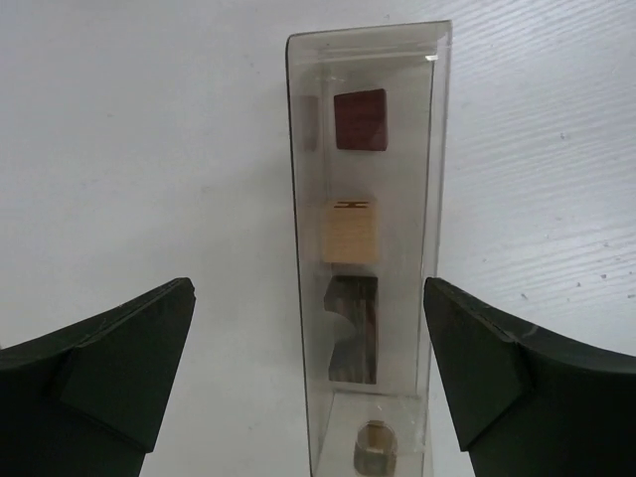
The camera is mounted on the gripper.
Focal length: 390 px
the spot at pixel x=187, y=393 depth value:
31.4 cm.
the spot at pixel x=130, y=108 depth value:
24.3 cm.
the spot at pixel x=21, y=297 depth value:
31.6 cm.
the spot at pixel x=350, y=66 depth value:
21.0 cm.
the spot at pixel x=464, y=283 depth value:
23.8 cm.
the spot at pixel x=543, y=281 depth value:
22.8 cm.
